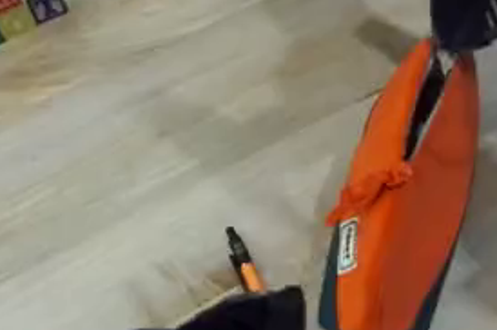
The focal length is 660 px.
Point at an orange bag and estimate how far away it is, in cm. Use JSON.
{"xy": [396, 218], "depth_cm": 40.1}
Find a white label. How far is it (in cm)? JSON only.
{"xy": [347, 229], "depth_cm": 44.1}
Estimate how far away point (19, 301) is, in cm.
46.9
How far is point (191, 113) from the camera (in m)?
0.54
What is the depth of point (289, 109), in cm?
54.1
